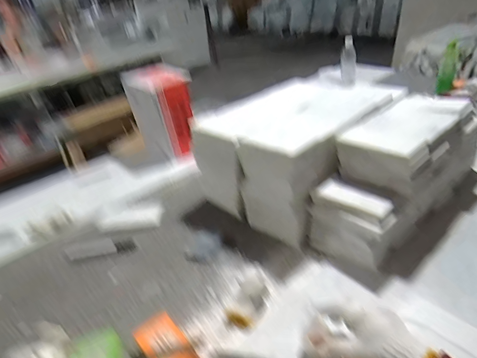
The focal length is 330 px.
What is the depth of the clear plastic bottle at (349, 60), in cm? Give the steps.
Endpoints: (348, 34), (348, 85)
Physical size ≈ 22.9 cm
Size in pixels = 85 − 34 = 51 px
Depth = focal length × physical size / size in pixels = 330 × 22.9 / 51 = 148.2 cm
